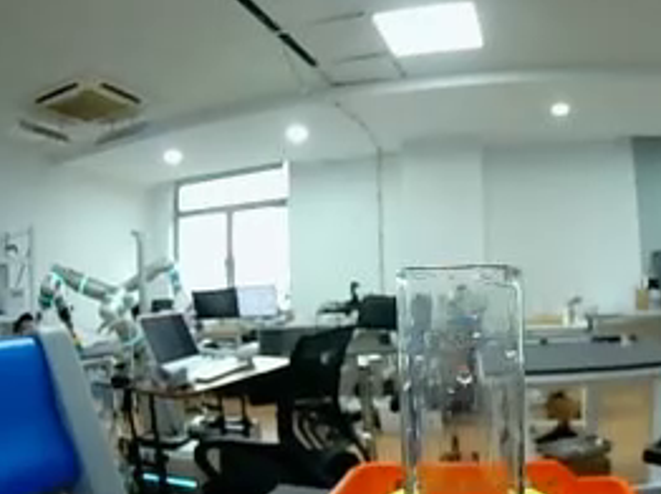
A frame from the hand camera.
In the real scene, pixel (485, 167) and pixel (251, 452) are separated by 14.2 ft, point to point.
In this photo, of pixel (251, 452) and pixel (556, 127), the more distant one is pixel (556, 127).
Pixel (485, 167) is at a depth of 17.0 ft.
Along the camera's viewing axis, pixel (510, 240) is 16.5 ft out.
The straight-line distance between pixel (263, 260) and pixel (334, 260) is 2.7 ft.
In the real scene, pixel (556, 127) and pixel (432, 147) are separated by 4.2 ft, point to point.
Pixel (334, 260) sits 18.4 ft from the camera.
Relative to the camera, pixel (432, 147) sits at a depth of 17.5 ft.
